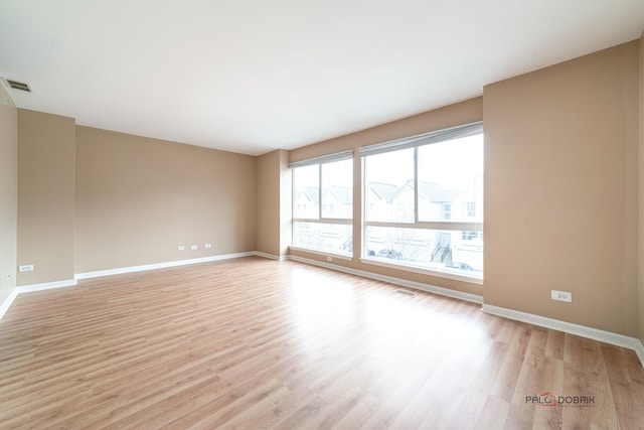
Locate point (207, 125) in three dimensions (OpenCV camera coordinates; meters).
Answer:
(-2.16, -1.70, 4.70)

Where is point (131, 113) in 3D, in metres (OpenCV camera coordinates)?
(-3.14, -1.67, 4.08)

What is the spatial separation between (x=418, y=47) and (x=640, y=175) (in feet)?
7.62

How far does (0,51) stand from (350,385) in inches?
178

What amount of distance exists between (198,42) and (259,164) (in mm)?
4867

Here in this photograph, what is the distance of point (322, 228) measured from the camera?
5.95 metres

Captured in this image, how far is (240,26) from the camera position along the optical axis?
2172 mm

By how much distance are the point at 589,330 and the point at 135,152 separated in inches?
301

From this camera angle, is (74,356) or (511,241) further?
(511,241)

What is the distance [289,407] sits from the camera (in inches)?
62.8

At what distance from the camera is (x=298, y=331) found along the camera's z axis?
2.61 meters

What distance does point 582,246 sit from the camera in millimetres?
2545

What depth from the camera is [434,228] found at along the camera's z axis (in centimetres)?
389

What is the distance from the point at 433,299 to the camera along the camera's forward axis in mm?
3559

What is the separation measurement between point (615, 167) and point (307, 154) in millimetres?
5032

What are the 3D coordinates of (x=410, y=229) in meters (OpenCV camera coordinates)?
(1.51, 0.24, 4.25)

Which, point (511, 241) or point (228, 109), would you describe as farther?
point (228, 109)

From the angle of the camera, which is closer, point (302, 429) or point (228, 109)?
point (302, 429)

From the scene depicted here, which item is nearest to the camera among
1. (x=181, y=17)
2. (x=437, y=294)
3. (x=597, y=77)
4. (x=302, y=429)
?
(x=302, y=429)

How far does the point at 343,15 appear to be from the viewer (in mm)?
2043

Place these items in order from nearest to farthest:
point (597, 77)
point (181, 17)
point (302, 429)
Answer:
point (302, 429) < point (181, 17) < point (597, 77)

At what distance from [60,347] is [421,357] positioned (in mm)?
3296

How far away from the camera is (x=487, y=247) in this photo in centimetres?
316
